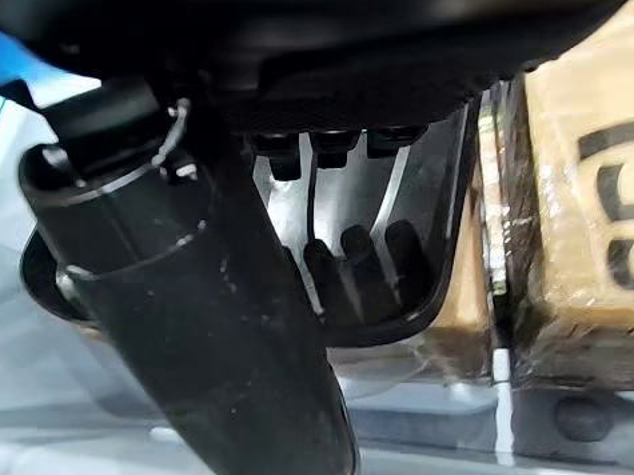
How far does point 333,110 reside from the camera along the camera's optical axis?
0.066 m

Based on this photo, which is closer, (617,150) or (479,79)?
(479,79)

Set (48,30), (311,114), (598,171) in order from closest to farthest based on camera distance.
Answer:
(48,30) → (311,114) → (598,171)

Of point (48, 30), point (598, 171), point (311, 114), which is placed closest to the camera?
point (48, 30)

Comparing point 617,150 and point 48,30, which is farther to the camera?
point 617,150

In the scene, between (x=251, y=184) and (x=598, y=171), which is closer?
(x=251, y=184)

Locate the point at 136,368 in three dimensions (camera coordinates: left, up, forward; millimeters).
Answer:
(28, -20, 58)

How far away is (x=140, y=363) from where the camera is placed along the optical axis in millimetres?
58

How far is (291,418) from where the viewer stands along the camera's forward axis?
7.0 centimetres

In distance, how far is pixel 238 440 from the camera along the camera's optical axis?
68 millimetres

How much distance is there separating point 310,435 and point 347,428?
0.013 meters

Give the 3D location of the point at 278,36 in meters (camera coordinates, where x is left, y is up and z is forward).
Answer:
(0.005, 0.023, 0.048)

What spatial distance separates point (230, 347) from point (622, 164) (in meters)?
0.146

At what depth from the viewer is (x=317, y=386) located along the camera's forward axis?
7.2 cm

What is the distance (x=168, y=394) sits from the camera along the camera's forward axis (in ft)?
0.200

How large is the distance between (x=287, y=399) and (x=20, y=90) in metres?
0.059

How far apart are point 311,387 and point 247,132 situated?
4.7 cm

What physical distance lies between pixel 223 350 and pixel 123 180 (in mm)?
28

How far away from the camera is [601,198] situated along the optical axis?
141 mm

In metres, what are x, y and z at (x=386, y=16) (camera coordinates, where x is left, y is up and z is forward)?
(-0.007, 0.024, 0.047)

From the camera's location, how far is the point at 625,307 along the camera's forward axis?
0.125 meters

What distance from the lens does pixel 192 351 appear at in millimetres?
58

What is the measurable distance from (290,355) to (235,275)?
1.8 centimetres
